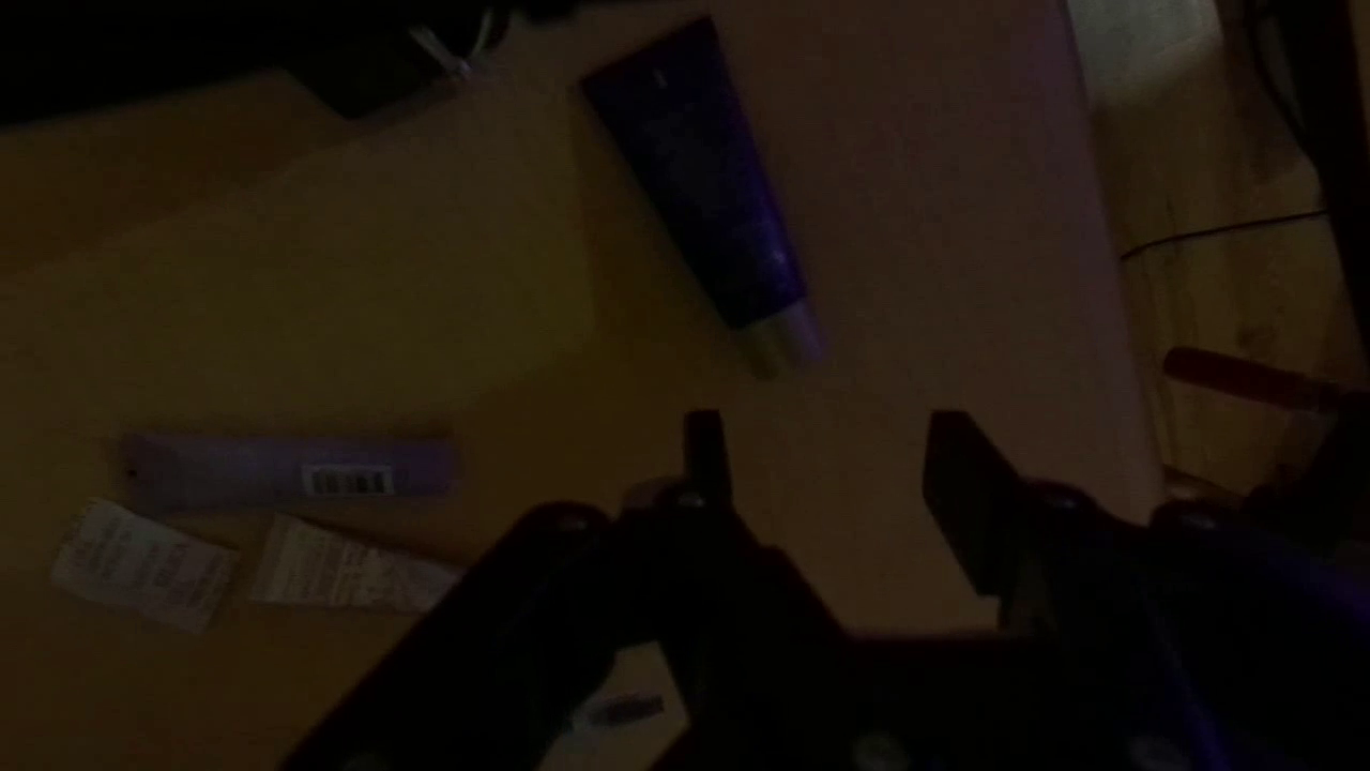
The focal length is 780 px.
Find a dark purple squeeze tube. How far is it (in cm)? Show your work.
Position in the image: (664, 97)
Opposite edges: (644, 49), (802, 363)
Size in pixels = √((802 - 644)² + (363 - 49)²) = 352 px
Real size ≈ 11.7 cm
Distance from the camera = focal length × real size / size in pixels = 780 × 11.7 / 352 = 25.9 cm
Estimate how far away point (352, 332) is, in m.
0.261
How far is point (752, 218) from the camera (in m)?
0.257
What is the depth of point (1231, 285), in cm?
138.8
